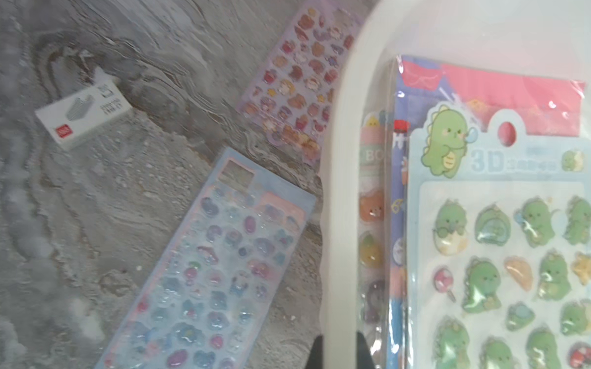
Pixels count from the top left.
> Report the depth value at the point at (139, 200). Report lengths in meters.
0.28 m.
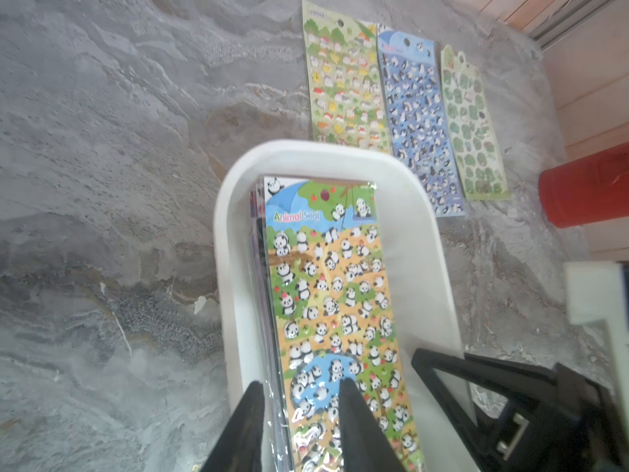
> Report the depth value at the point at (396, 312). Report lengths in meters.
0.22 m.
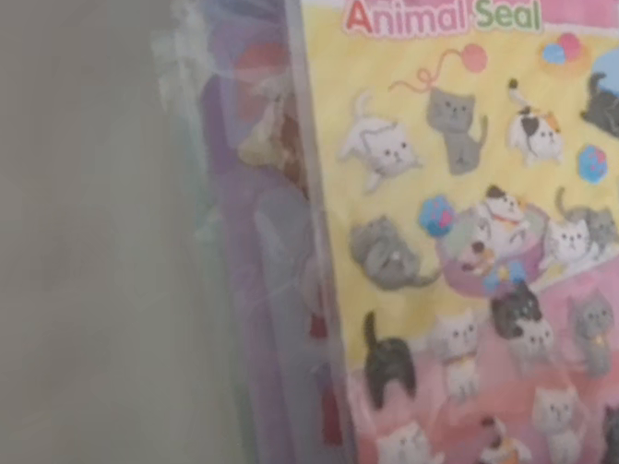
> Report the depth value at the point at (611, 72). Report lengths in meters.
0.10 m.
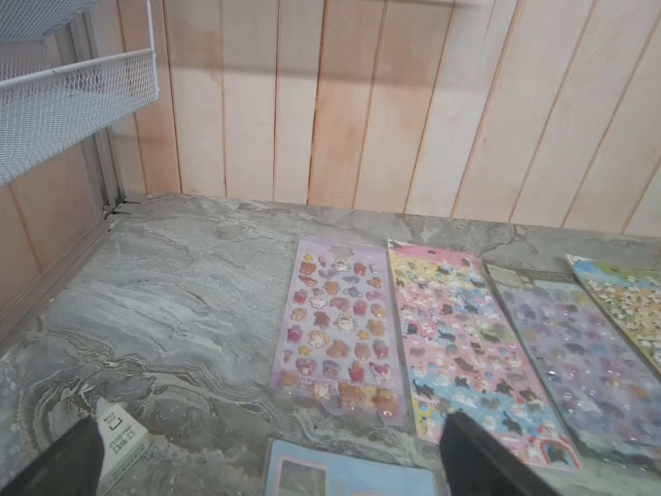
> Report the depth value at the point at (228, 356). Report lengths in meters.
0.26 m.
